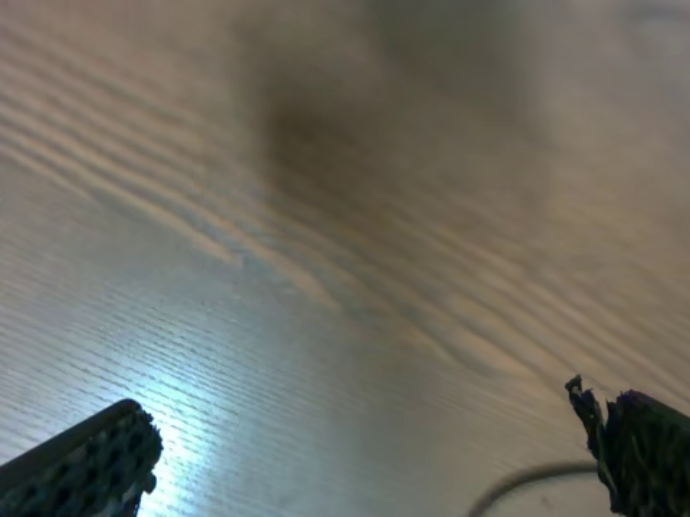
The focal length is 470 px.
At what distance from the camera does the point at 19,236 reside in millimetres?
236

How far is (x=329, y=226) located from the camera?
25.9 cm

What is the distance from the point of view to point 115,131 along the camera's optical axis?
24.2 centimetres

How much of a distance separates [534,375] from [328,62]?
221 mm

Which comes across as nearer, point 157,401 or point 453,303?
point 157,401

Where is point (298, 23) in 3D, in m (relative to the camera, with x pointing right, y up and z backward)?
(-0.025, 0.127, -0.254)

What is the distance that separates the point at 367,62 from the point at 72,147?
0.158 meters

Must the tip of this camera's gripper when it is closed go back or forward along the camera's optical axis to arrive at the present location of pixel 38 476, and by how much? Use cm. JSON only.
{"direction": "back", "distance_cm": 2.9}

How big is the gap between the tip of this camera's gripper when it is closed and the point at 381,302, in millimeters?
170

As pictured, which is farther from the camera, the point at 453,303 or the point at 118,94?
the point at 453,303

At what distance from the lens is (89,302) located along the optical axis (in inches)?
9.50

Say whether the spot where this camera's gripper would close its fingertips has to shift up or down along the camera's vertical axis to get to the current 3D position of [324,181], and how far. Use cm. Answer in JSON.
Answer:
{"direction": "up", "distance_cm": 7.6}

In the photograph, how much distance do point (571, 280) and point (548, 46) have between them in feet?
0.478

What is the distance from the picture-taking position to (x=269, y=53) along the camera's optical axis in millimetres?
252

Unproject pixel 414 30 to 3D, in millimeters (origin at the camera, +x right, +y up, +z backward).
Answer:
(40, 130, -264)

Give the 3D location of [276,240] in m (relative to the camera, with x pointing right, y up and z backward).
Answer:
(-0.036, 0.010, -0.255)

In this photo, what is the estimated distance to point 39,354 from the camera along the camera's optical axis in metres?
0.238

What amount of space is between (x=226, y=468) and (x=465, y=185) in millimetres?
205

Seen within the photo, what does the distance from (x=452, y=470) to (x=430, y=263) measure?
0.125 meters

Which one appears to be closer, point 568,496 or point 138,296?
point 138,296

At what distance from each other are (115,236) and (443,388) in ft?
0.642

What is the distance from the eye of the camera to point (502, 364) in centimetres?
27.7

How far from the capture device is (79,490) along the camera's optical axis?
0.077 m

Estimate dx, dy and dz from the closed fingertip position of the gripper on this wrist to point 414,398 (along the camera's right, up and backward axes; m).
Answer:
(0.034, -0.047, -0.174)

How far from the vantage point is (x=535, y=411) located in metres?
0.281
